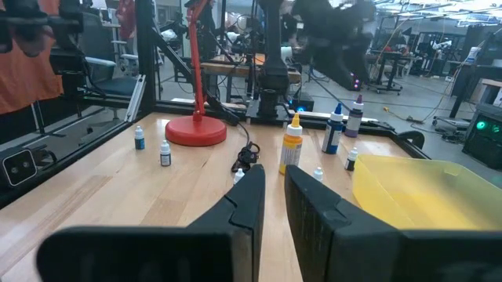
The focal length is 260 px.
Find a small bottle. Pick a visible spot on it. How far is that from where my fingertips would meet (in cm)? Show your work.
Where the fingertips would meet: pixel (275, 185), depth ≈ 10.9 cm
Small bottle: pixel (165, 147), depth ≈ 48.9 cm
Forward = object depth - fingertip depth = 48.9 - 10.9 = 38.0 cm
Right of the fingertips ≈ -17.6 cm
Down from the fingertips ≈ -0.8 cm
Distance = √(forward² + right² + down²) = √(38.0² + (-17.6)² + (-0.8)²) = 41.9 cm
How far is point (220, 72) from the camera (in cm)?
99.3
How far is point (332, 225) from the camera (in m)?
0.061
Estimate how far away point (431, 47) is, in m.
3.834
